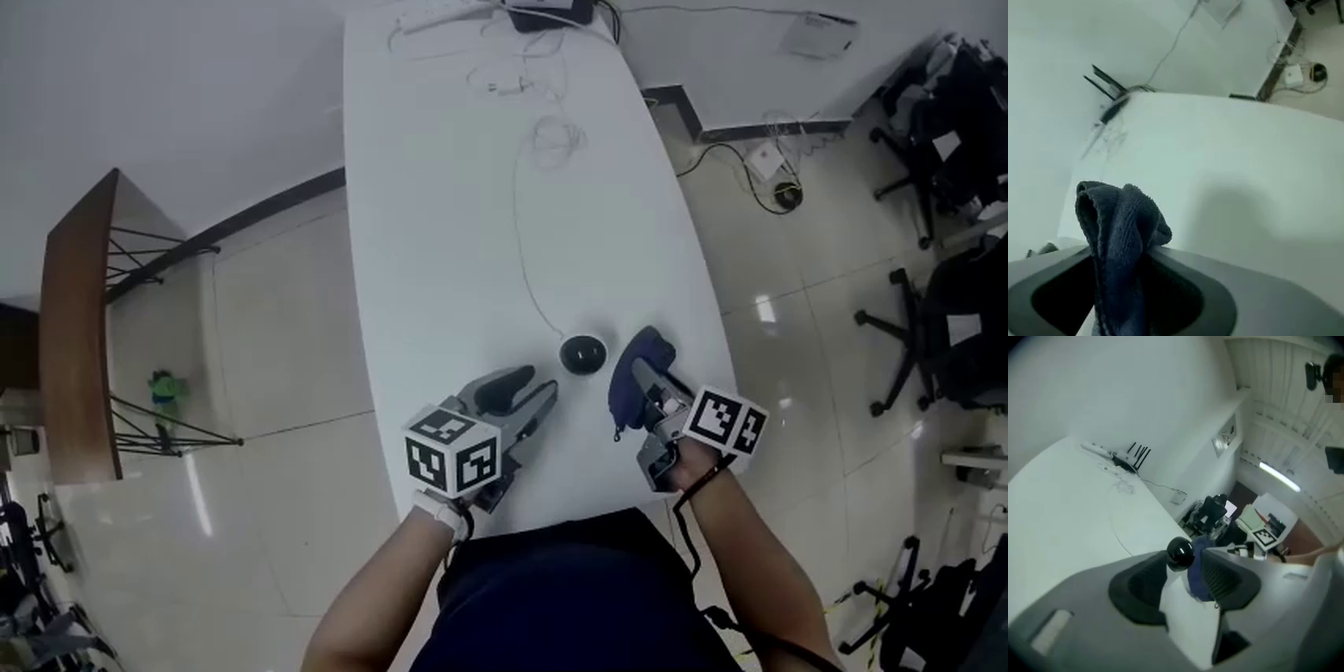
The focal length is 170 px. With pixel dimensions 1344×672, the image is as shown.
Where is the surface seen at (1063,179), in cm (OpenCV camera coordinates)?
(-72.9, 8.3, 93.2)

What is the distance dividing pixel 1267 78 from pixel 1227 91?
0.328 metres

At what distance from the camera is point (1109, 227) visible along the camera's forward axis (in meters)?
0.087

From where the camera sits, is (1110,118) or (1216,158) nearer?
(1216,158)

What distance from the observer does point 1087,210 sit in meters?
0.091

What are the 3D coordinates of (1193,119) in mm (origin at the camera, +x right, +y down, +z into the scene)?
(27, -72, 255)

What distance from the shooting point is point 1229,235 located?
13.2 centimetres

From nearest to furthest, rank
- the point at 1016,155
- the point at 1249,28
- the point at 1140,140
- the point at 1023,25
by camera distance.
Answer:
the point at 1140,140 → the point at 1023,25 → the point at 1016,155 → the point at 1249,28

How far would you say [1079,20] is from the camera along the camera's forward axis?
607 millimetres

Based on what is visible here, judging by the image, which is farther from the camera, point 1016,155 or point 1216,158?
point 1016,155

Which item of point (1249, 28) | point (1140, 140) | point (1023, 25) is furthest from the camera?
point (1249, 28)

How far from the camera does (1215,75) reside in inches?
37.21

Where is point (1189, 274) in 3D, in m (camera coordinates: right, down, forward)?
(0.008, 0.047, 0.071)

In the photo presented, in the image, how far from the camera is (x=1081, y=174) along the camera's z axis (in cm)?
63.7

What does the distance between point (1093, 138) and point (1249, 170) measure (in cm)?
84.0

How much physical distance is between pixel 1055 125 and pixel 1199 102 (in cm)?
90.1

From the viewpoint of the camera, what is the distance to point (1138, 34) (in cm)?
73.6

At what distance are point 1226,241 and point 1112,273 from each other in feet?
0.297

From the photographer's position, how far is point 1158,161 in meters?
0.271

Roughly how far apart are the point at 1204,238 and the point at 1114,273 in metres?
0.089

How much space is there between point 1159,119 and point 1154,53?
0.689 meters

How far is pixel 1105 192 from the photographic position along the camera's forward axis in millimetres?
94

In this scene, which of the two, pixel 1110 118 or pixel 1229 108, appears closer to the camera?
pixel 1229 108
